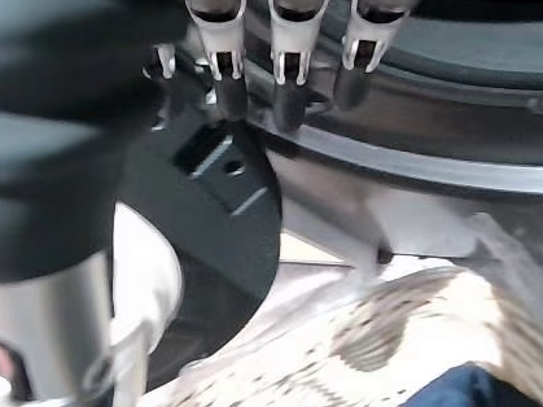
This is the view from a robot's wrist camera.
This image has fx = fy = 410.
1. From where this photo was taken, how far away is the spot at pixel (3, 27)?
4.4 centimeters
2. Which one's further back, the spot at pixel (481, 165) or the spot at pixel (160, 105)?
The spot at pixel (481, 165)
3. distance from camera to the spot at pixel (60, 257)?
6.4 centimeters
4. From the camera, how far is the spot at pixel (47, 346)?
7.0 centimeters
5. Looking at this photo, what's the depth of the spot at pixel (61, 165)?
5.6 centimeters
